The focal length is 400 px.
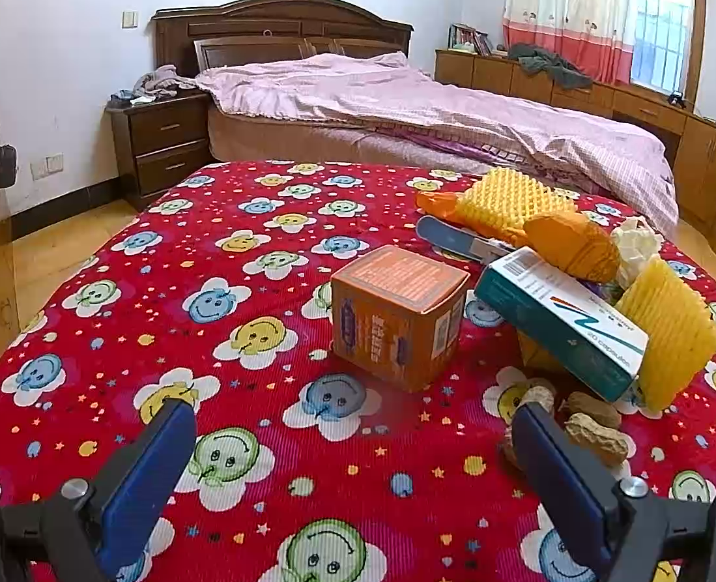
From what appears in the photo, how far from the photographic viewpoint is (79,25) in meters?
1.216

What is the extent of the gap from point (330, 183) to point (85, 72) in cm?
184.7

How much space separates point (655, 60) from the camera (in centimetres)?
228.8

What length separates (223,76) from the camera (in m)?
1.722

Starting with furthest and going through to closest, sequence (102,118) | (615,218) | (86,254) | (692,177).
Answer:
(692,177) → (102,118) → (86,254) → (615,218)

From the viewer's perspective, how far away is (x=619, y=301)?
0.668 feet

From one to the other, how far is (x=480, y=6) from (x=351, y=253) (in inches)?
159.41

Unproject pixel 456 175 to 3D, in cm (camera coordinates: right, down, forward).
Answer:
(11.5, -13.5, 44.7)

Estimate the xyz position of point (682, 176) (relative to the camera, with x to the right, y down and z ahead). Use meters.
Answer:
(2.376, -0.839, 2.131)

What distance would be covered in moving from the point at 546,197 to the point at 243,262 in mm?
237

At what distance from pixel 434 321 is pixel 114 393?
5.86 inches

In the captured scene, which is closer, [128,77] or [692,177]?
[128,77]

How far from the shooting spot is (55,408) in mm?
144

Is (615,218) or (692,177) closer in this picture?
(615,218)

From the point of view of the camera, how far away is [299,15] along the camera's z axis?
6.747ft

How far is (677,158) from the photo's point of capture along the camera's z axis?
212.4 cm

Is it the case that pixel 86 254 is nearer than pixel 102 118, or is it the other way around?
pixel 86 254

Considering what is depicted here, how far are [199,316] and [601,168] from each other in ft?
2.897

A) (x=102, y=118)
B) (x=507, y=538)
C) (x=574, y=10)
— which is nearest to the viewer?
(x=507, y=538)

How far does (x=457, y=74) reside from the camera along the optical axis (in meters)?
3.205

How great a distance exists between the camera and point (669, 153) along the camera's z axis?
2.197m

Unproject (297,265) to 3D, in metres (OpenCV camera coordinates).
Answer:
(-0.039, -0.016, 0.255)

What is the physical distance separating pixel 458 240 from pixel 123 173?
193.0 cm
